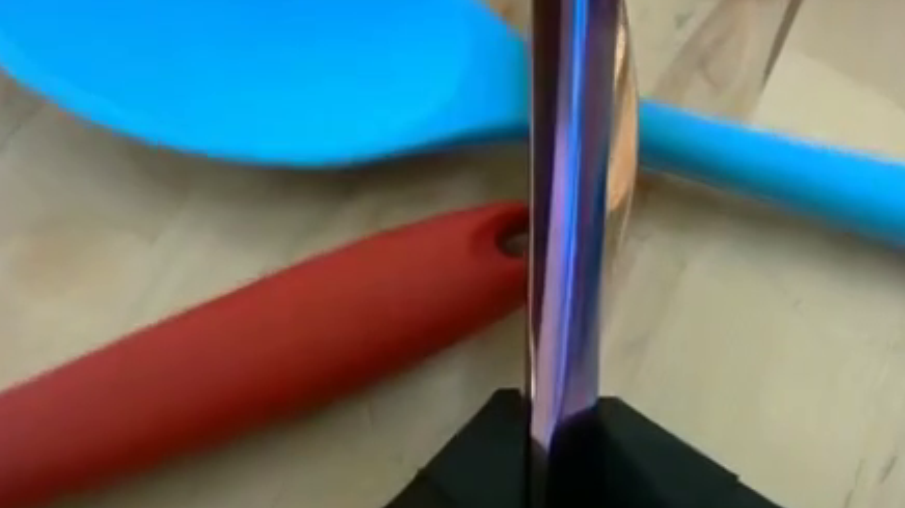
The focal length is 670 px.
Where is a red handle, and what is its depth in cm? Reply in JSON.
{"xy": [179, 392], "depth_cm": 10.5}
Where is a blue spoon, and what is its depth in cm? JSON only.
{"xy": [241, 40], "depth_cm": 12.2}
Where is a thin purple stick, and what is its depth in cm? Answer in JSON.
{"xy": [571, 175], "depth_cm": 10.6}
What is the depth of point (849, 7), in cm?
17.1
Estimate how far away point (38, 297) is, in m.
0.122
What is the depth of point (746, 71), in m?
0.159
